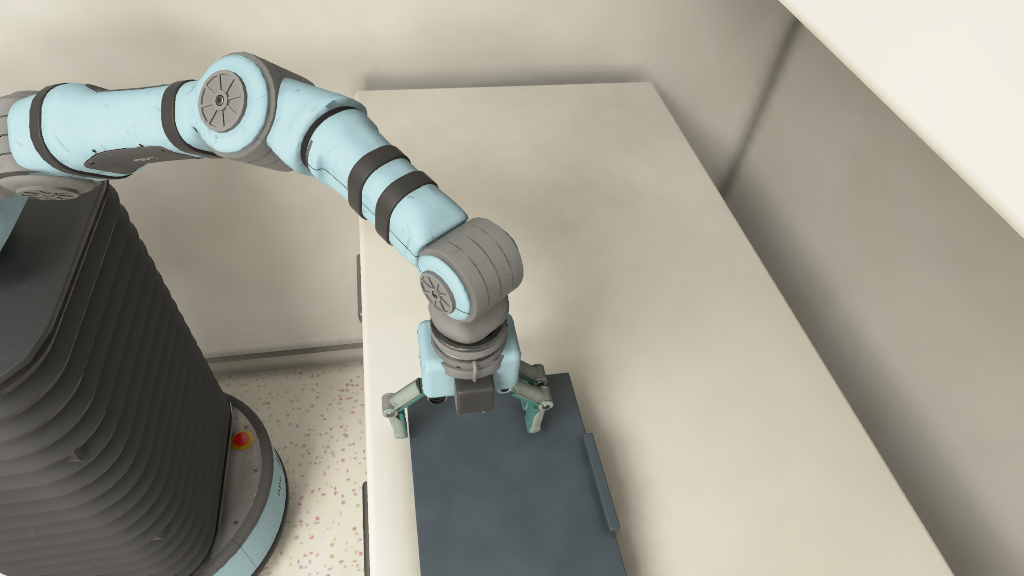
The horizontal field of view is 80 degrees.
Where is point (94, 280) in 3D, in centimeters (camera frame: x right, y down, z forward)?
(-56.4, -1.0, 82.3)

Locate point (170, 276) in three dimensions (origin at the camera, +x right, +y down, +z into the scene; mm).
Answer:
(-814, -27, 1453)

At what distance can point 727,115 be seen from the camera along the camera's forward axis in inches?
54.84

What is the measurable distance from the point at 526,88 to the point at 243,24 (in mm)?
513

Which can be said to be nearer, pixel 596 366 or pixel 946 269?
pixel 596 366

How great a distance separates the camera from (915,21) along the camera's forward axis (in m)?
0.143

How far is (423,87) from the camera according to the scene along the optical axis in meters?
1.202

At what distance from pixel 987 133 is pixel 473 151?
94.6cm

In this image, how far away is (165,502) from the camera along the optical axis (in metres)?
1.008

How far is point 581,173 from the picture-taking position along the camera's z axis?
3.345 feet

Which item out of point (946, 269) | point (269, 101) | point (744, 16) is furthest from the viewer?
point (744, 16)

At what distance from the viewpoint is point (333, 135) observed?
461mm

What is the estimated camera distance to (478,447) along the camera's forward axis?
2.026 ft

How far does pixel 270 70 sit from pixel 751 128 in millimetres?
1225

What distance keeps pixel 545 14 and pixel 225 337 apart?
1178 millimetres

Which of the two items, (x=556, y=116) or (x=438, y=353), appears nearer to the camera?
(x=438, y=353)

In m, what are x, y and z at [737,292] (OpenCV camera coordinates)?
(0.320, 0.006, 0.866)

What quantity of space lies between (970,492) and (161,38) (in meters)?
1.511

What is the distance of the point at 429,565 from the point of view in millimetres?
540

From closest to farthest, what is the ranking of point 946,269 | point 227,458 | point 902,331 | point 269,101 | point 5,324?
point 269,101
point 5,324
point 946,269
point 902,331
point 227,458

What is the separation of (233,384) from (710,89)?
146.5 cm

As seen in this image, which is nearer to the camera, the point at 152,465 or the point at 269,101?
the point at 269,101

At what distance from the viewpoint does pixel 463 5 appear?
1.096 meters
